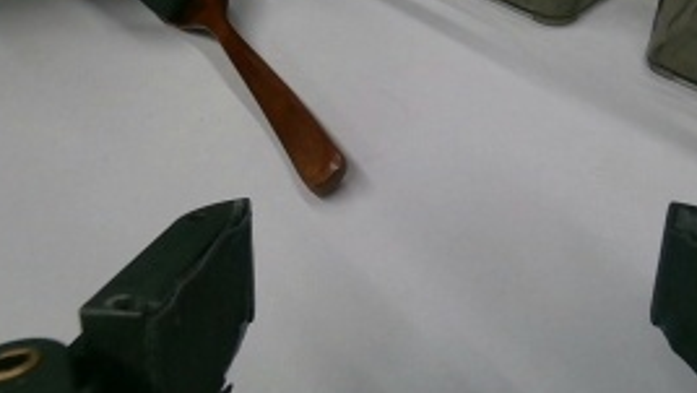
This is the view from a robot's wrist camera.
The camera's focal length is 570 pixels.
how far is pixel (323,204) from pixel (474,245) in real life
about 5.0 cm
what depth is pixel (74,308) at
about 17.1 cm
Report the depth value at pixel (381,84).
about 21.7 cm
